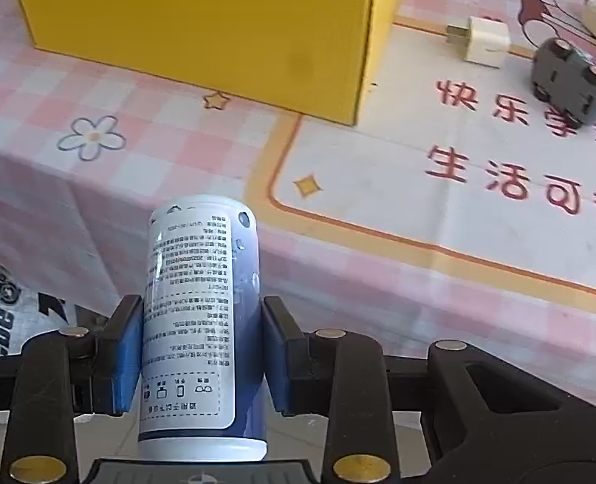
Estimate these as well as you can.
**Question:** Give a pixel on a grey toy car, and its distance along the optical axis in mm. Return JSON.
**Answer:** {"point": [574, 86], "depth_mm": 311}

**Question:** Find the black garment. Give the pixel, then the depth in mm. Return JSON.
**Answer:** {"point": null, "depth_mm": null}

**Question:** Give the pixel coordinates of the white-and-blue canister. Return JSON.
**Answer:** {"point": [201, 330]}

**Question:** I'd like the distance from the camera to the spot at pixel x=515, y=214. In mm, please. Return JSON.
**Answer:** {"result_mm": 283}

